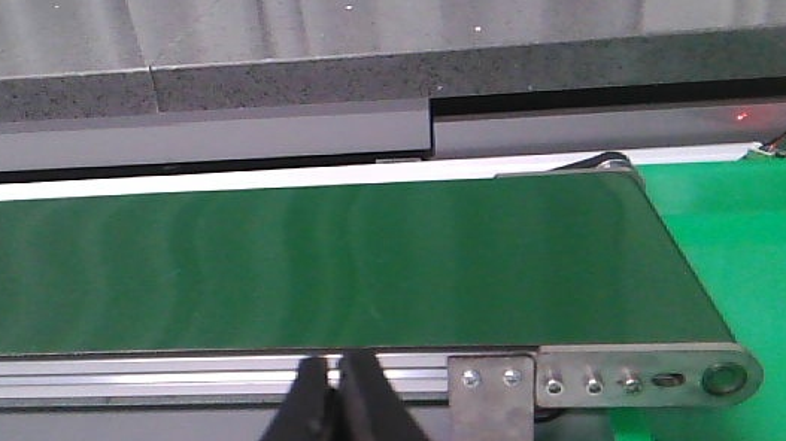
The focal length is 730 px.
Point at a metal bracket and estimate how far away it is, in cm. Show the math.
Pixel: (489, 386)
Edges: (452, 418), (533, 418)
Apparent span = 533 − 452 = 81 px
Actual span ≈ 3.2 cm
Depth = focal length × actual span / apparent span = 730 × 3.2 / 81 = 28.8 cm
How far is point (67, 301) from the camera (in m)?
0.346
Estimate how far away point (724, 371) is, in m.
0.278
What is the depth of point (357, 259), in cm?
35.7
